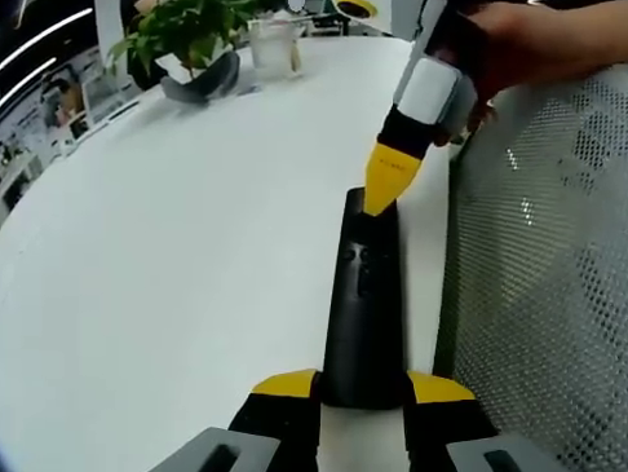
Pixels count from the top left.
The distance from the camera to pixel (593, 171) is 7.6 cm.
From the lens, pixel (305, 52) is about 77.8 cm away.
The vector from pixel (405, 252) to pixel (491, 201) has a length of 7.3 cm.
The range from the camera to pixel (405, 252) is 17.7 cm.
The distance from the camera to pixel (233, 291) comes out to 17.6 cm.
The depth of pixel (195, 195) is 25.9 cm.
Judging by eye, pixel (491, 201) is 16.0 cm from the camera.
